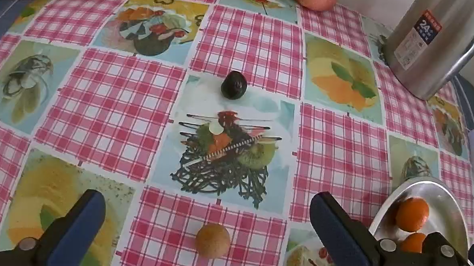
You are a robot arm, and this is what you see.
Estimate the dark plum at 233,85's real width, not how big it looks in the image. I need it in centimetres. 2.3
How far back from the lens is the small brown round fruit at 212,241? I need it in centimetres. 15.8
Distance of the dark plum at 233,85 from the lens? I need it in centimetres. 22.5
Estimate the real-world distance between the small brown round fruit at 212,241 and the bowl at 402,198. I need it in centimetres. 19.6
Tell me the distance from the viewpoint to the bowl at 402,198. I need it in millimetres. 181
